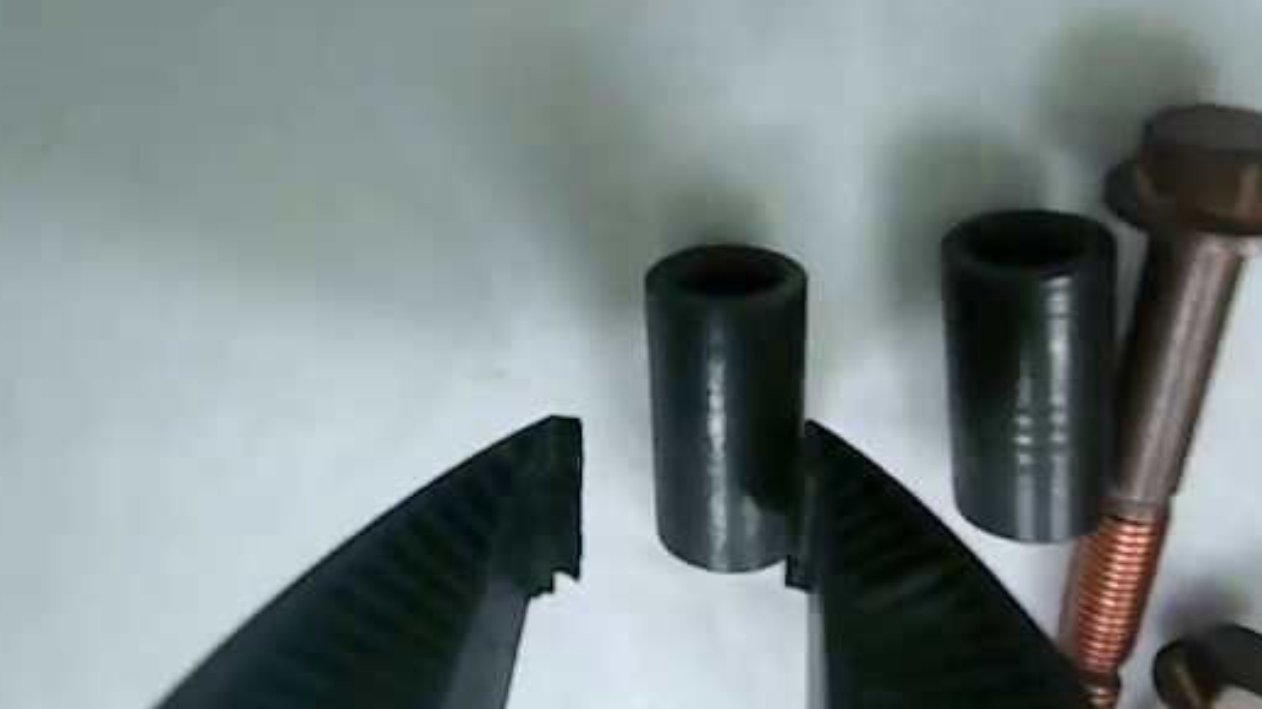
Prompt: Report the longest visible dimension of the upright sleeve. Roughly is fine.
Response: 4 cm

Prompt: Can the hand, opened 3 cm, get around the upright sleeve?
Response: yes

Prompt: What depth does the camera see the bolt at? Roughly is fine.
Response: 12 cm

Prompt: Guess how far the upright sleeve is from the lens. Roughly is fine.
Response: 12 cm

